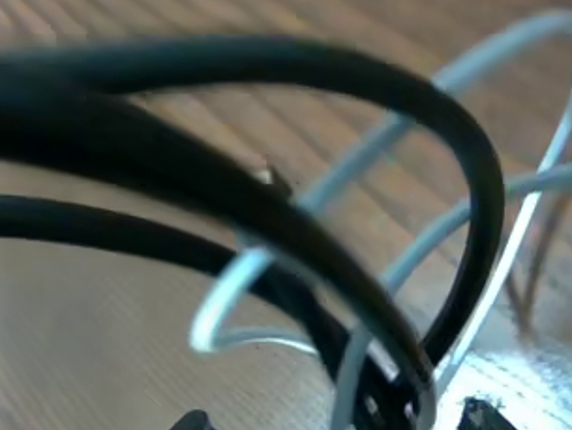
The surface at (x=254, y=380) is at a depth of 23 cm.
Between the surface at (x=299, y=190) and the surface at (x=102, y=340), the object deeper in the scene is the surface at (x=102, y=340).
Measured from the camera, the surface at (x=150, y=327) is 26 cm away.
The estimated depth of the surface at (x=100, y=325) from the camera is 29 cm.
In camera coordinates, the surface at (x=421, y=138) has a depth of 19 cm.
In the real scene, the surface at (x=254, y=380) and the surface at (x=323, y=6) are separated by 14 cm, point to point.
The camera's distance to the surface at (x=323, y=6) comes out to 21 cm.
The straight-line distance between the surface at (x=421, y=138) and the surface at (x=100, y=325) is 18 cm.
